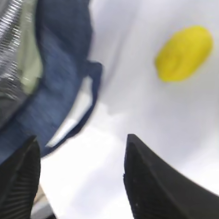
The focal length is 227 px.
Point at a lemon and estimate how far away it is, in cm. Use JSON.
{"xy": [183, 53], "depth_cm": 25.0}
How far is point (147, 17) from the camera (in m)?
0.318
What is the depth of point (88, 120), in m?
0.363
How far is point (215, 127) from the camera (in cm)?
25.0
